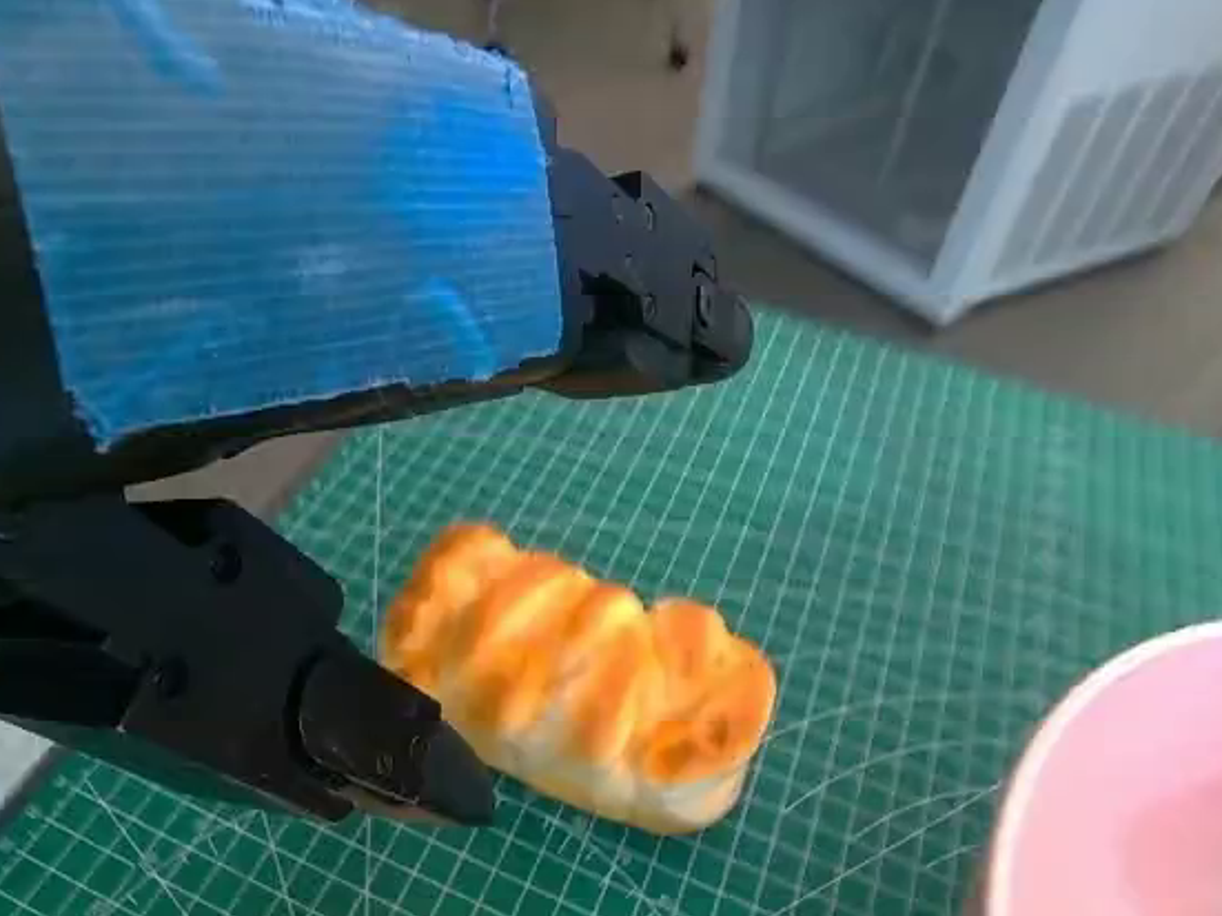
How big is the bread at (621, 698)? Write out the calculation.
Real size: about 10.2 cm
Edges: (390, 612), (755, 749)
Size in the image = sqrt((755 - 390)^2 + (749 - 612)^2) = 390 px
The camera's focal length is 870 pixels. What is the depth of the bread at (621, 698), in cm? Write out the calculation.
Depth = focal length * real size / size in the image = 870 * 10.2 / 390 = 22.8 cm
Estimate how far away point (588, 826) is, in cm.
24.0
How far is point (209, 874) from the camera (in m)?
0.227
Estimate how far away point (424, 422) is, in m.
0.340
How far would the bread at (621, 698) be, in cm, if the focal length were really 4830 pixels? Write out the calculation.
Depth = focal length * real size / size in the image = 4830 * 10.2 / 390 = 126.3 cm
